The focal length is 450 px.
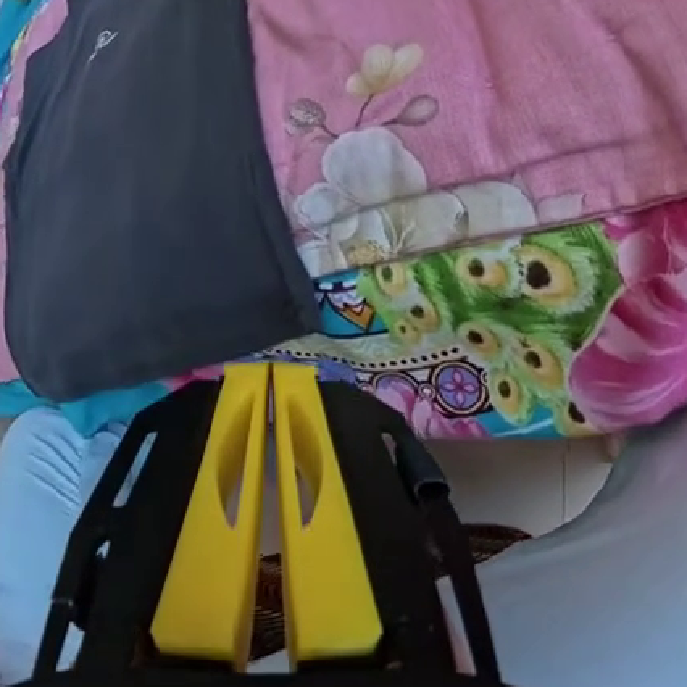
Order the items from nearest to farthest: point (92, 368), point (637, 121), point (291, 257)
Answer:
1. point (637, 121)
2. point (291, 257)
3. point (92, 368)

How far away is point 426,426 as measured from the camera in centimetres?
24.3

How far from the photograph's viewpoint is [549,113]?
15.6 cm

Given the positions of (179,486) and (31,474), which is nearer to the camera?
(179,486)

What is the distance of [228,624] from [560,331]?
0.583 feet

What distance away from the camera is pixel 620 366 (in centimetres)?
17.4

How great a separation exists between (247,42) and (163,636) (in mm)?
307

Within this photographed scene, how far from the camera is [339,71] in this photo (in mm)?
206

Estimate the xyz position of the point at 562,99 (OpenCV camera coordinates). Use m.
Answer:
(0.087, -0.092, 0.152)

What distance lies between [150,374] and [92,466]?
0.23 m

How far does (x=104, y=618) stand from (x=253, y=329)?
0.711ft

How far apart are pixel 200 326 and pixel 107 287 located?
111 millimetres

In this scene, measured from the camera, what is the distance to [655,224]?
149 mm

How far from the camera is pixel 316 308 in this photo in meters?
0.23

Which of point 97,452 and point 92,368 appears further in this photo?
point 97,452

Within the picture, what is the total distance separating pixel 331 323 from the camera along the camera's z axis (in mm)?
237

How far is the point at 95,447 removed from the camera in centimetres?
47.4

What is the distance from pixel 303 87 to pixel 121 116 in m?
0.21

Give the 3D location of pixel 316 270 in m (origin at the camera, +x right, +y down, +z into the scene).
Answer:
(-0.013, -0.037, 0.229)

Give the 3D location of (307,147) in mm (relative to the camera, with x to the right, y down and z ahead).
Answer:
(-16, -100, 219)

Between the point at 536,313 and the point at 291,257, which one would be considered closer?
the point at 536,313

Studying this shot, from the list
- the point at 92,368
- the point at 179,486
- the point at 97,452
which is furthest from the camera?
the point at 97,452

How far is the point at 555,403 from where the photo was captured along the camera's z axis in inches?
7.96
